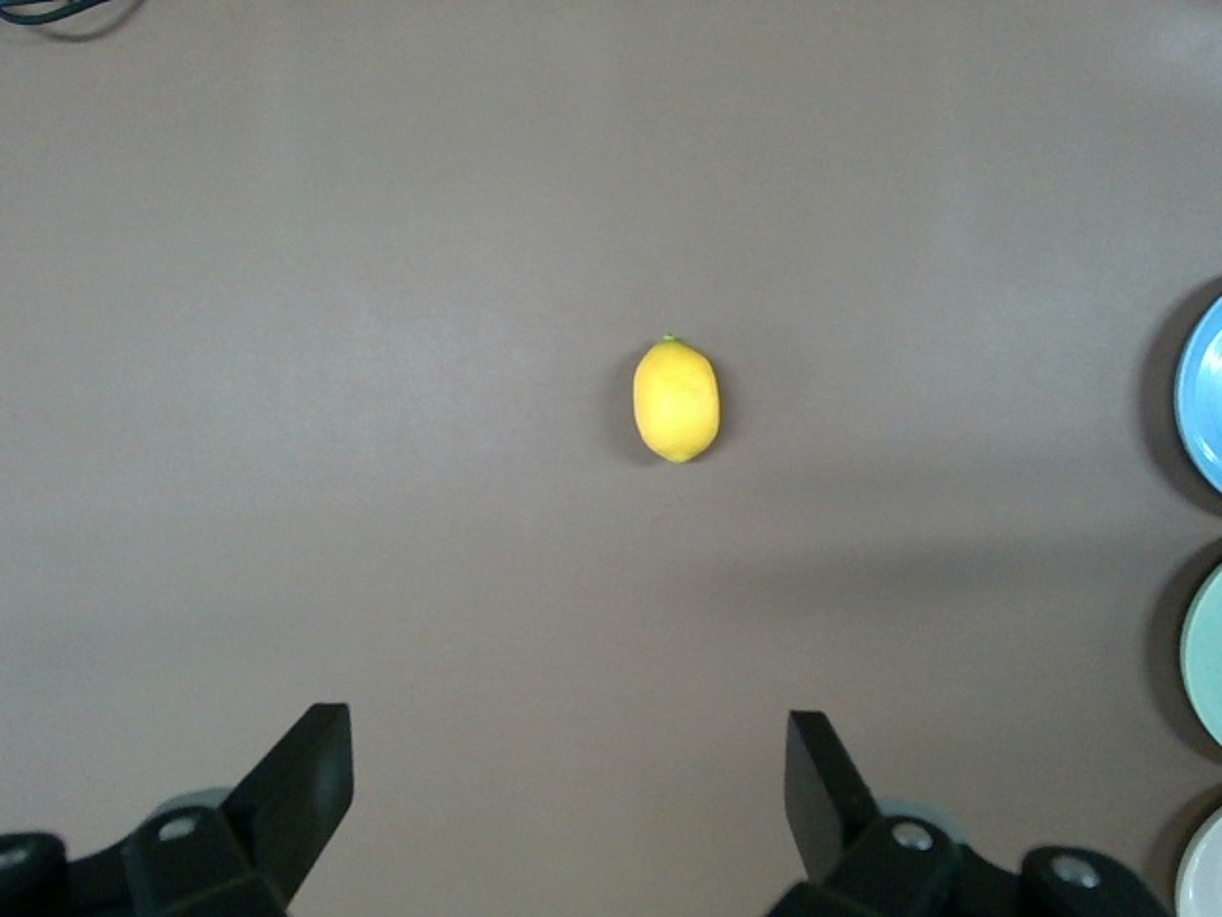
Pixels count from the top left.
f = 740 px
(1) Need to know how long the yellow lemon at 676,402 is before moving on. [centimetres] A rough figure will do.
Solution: 9 cm
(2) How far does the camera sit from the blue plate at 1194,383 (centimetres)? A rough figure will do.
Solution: 55 cm
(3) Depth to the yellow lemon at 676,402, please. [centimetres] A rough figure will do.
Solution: 50 cm
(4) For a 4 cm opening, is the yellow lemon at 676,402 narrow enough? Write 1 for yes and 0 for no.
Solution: 0
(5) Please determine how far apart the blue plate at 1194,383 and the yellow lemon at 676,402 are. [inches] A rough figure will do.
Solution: 16 in
